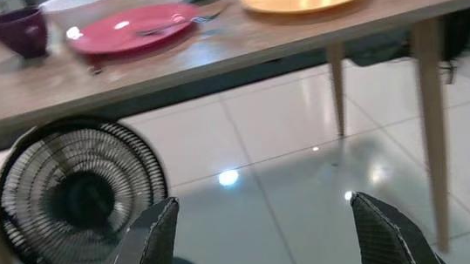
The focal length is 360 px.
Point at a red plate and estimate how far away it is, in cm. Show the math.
Position in the image: (112, 35)
Edges: (72, 46), (196, 13)
Size in the image = √((196 − 72)² + (46 − 13)²) = 128 px
Actual size ≈ 21.6 cm
Distance = focal length × actual size ÷ size in the image = 360 × 21.6 ÷ 128 = 60.8 cm
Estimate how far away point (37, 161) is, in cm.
67.4
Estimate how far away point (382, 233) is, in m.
0.090
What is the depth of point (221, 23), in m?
0.604
